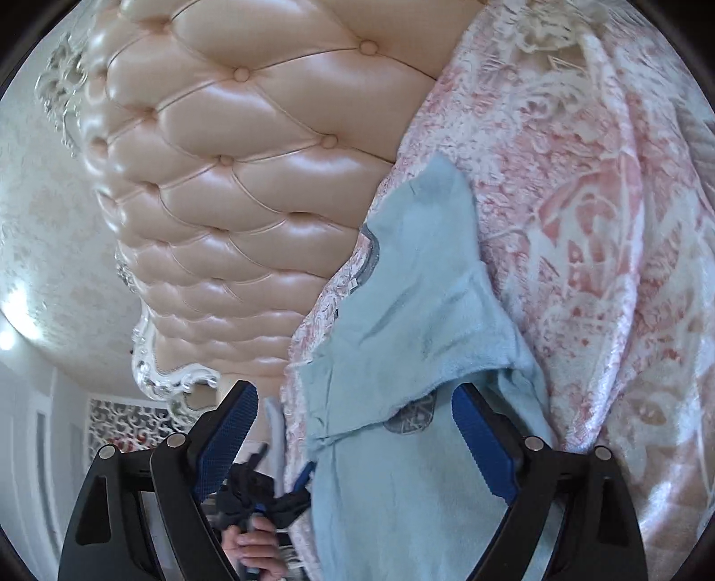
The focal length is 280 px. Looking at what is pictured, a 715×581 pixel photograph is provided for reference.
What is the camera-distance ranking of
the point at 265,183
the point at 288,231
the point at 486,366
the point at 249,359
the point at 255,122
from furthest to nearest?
the point at 249,359
the point at 288,231
the point at 265,183
the point at 255,122
the point at 486,366

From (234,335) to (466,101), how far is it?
0.70 metres

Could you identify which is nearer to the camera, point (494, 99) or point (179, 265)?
point (494, 99)

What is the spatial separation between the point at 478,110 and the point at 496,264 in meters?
0.12

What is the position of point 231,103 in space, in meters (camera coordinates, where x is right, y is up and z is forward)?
(-0.148, 0.249, 0.240)

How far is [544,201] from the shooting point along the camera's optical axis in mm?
93

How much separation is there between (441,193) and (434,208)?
0.036ft

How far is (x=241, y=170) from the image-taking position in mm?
319

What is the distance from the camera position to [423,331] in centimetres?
14.8

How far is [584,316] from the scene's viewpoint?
0.07 m

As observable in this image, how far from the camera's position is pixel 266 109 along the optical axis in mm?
253

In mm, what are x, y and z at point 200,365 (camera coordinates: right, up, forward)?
(-542, -202, 859)

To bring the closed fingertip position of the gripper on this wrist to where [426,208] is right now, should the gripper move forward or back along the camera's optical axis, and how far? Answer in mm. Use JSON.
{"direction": "forward", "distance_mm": 36}

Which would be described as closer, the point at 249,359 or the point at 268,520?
the point at 268,520

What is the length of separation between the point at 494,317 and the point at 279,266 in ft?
1.42

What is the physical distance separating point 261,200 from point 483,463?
15.48 inches

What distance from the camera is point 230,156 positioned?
300mm

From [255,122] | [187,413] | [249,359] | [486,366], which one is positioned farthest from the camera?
[187,413]

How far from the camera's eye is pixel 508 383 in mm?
92

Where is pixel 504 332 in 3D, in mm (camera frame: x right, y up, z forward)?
(58, -9, 93)

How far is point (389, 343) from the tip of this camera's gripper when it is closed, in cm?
6.0

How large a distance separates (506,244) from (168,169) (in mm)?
423

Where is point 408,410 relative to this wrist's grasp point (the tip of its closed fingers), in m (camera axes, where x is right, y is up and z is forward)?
(0.034, -0.028, 0.033)

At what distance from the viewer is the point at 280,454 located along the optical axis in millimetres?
550

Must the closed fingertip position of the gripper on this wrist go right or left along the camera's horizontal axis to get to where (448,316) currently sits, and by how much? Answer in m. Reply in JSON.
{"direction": "right", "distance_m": 0.045}

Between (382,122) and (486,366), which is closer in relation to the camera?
(486,366)

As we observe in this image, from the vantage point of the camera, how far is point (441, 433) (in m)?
0.13
